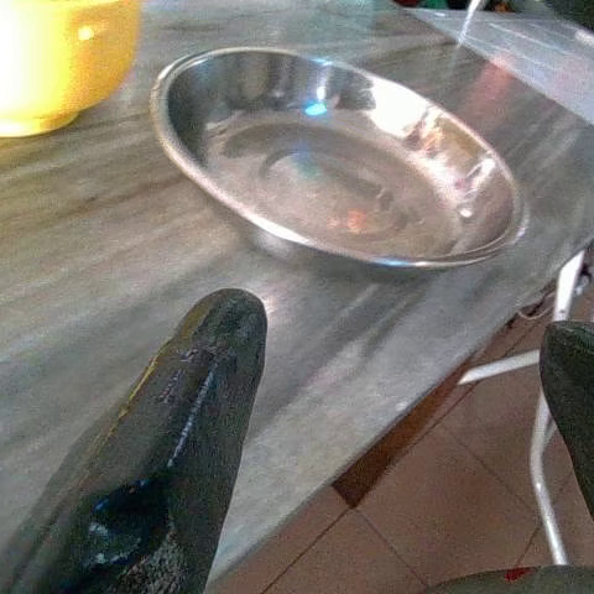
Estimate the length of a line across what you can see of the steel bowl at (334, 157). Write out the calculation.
True size ≈ 16.0 cm
Edge pixels: (154, 115), (520, 202)
Size in pixels = √((520 − 154)² + (202 − 115)²) = 376 px
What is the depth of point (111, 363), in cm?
13.7
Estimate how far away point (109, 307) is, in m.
0.149
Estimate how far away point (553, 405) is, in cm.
9.9
